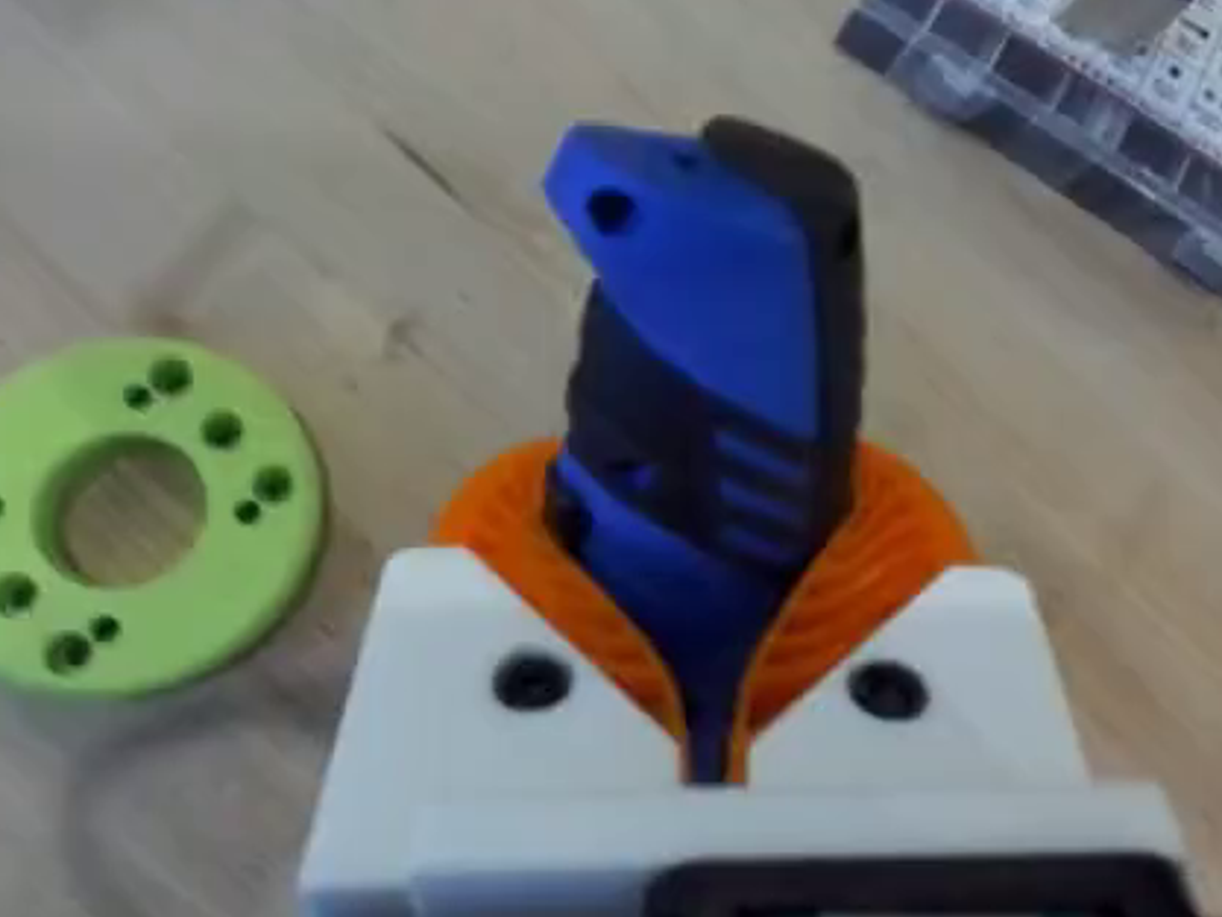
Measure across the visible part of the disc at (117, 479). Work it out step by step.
Real span ≈ 8.5 cm
Endpoints: (117, 341), (117, 695)
Span in pixels = 695 - 341 = 354 px
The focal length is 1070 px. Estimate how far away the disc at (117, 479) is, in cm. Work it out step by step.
Depth = focal length · real span / span in pixels = 1070 · 8.5 / 354 = 25.7 cm
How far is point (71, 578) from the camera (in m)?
0.251
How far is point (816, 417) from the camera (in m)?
0.154
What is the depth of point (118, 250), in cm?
29.0
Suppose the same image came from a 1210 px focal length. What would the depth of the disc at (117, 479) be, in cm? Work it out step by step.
Depth = focal length · real span / span in pixels = 1210 · 8.5 / 354 = 29.1 cm
